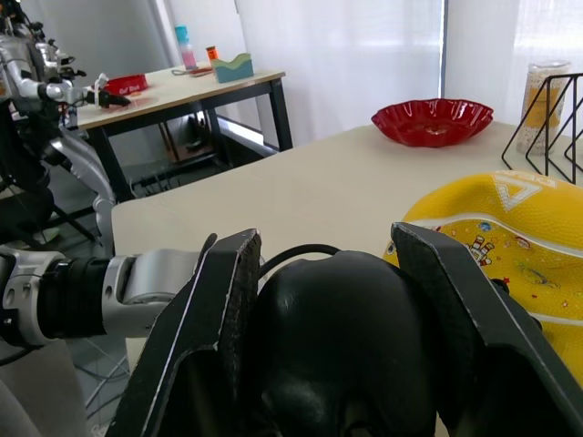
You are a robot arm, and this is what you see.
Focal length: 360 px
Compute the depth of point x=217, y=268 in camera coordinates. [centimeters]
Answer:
roughly 7.0 cm
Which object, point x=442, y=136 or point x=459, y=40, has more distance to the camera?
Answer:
point x=459, y=40
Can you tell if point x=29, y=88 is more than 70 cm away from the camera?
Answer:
yes
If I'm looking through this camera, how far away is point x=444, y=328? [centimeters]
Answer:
roughly 6.7 cm
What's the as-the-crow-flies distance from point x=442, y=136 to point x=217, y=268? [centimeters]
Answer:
roughly 66.0 cm
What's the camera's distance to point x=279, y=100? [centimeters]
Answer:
roughly 143.6 cm
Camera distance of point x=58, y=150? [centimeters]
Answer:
roughly 152.0 cm
